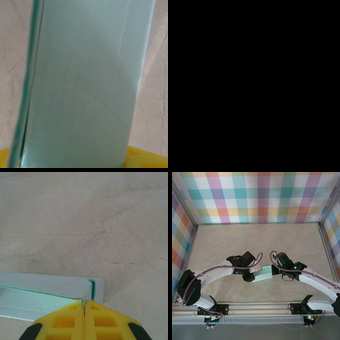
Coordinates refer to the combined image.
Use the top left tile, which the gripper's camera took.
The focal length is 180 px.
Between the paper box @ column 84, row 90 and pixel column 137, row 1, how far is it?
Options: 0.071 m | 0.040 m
0.040 m
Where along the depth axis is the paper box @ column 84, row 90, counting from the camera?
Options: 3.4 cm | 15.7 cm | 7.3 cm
7.3 cm
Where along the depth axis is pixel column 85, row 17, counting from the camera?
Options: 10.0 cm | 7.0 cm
7.0 cm
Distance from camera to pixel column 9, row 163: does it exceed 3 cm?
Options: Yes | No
Yes
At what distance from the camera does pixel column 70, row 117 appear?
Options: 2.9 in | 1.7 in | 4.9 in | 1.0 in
2.9 in
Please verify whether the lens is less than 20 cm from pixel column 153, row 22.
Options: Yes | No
Yes
